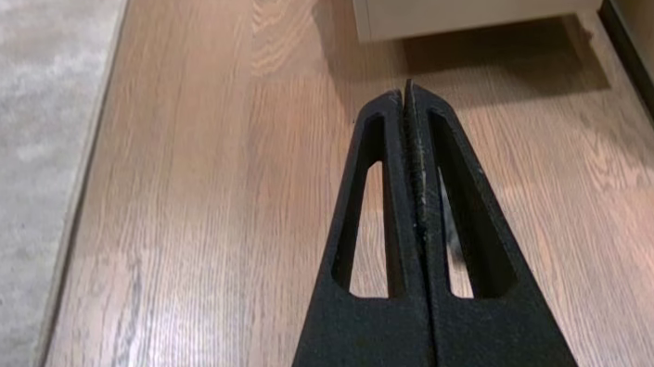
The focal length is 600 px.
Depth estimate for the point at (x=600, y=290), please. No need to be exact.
764 mm.
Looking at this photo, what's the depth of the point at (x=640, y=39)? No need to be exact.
882 mm.
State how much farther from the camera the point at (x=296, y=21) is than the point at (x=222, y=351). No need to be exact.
324 mm.
